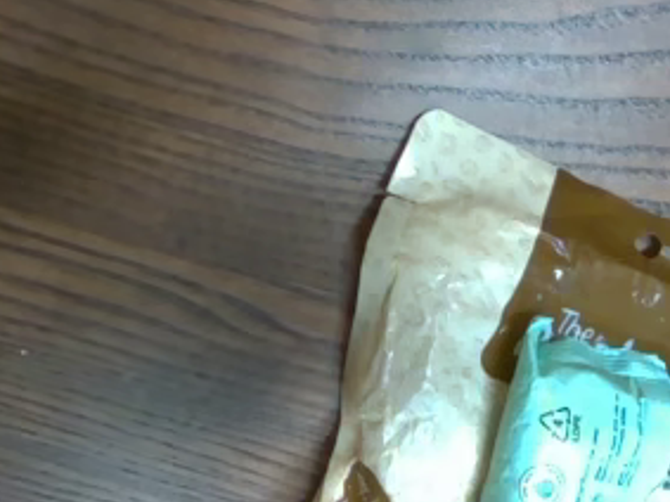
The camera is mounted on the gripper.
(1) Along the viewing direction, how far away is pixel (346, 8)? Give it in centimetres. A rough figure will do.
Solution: 22 centimetres
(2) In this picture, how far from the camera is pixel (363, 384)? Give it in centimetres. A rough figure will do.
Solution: 23 centimetres
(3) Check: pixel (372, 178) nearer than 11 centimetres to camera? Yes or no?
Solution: No
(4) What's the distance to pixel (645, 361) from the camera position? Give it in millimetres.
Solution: 209 millimetres
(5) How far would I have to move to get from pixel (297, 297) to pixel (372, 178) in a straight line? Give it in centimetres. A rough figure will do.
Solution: 4 centimetres
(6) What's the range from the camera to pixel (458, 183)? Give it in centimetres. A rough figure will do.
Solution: 22 centimetres
